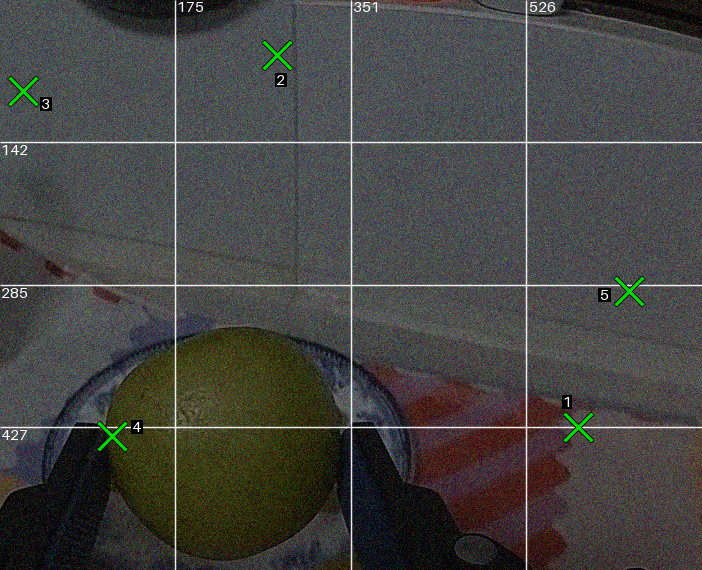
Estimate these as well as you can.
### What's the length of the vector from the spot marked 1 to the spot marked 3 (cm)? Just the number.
48.6

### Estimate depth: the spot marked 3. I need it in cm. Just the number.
40.4

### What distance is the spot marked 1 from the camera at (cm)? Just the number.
36.9

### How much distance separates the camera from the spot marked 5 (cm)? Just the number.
35.3

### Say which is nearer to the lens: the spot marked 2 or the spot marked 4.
spot marked 4

